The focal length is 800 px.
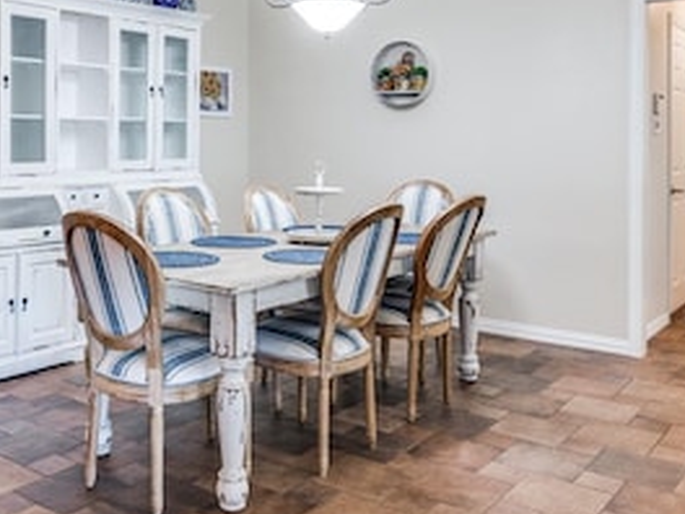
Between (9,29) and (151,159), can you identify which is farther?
(151,159)

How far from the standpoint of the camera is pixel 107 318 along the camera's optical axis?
2.63m

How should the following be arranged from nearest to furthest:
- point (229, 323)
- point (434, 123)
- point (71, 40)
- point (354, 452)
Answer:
point (229, 323) < point (354, 452) < point (71, 40) < point (434, 123)

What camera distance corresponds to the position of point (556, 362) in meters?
4.56

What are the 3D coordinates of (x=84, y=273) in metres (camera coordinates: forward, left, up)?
(2.59, 0.85, -0.05)

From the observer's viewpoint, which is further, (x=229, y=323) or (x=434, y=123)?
(x=434, y=123)

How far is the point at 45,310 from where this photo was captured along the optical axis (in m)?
4.04

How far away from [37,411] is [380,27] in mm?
3215

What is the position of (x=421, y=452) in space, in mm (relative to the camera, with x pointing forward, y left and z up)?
(3254, -286, -730)

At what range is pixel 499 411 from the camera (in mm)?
3760

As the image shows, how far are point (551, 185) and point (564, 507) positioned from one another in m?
2.35

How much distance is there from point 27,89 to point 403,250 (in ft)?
6.96

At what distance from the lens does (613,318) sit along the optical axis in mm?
4745

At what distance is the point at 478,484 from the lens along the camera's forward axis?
3.00 metres

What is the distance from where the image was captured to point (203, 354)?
2.82 metres

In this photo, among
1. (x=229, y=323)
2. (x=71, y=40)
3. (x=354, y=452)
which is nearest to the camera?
(x=229, y=323)

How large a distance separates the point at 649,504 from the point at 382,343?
5.22 feet

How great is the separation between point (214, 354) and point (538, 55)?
298 centimetres

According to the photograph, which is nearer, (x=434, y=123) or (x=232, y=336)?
(x=232, y=336)

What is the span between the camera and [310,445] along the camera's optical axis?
329 centimetres

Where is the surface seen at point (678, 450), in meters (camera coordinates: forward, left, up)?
(3.38, -1.27, -0.72)

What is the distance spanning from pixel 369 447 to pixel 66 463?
115cm

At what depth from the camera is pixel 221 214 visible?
19.2 ft
